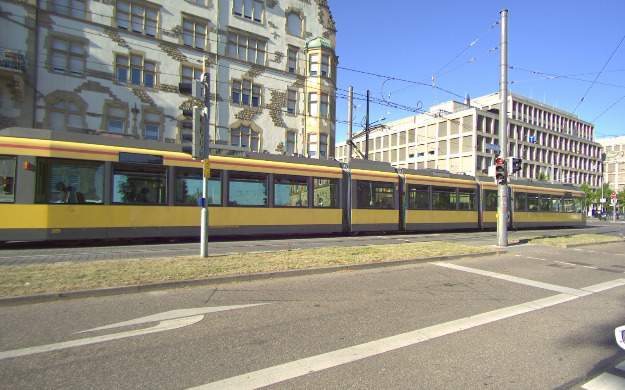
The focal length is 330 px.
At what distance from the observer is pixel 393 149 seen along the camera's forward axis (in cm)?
7923

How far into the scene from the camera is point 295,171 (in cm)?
1335

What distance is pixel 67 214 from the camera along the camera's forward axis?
9411 mm

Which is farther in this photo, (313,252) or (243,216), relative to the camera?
(243,216)

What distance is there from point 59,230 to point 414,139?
72.0 metres

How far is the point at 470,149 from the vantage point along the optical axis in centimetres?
6197

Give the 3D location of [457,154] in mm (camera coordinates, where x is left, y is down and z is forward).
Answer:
(-28307, -7546, 64276)

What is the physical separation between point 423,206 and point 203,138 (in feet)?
42.5

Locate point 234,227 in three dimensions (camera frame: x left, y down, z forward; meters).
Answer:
(2.82, 1.12, 11.93)

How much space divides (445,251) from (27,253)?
35.1 ft

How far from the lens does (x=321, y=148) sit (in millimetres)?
30273

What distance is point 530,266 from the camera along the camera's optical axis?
7.74 meters

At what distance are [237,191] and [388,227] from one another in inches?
313

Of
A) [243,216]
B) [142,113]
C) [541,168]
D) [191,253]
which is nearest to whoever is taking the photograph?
[191,253]

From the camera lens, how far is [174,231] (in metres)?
10.9

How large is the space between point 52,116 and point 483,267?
82.7ft

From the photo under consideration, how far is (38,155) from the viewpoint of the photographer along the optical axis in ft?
30.1

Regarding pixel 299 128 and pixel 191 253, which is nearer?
pixel 191 253

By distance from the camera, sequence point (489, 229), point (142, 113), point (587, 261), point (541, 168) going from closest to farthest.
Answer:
point (587, 261) → point (489, 229) → point (142, 113) → point (541, 168)

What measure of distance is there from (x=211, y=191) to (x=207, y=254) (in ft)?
22.5

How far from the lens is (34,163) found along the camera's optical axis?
30.0 ft

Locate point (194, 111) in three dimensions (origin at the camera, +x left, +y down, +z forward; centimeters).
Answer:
(264, -180, 740)

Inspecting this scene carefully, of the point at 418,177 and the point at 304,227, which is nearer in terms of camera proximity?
the point at 304,227
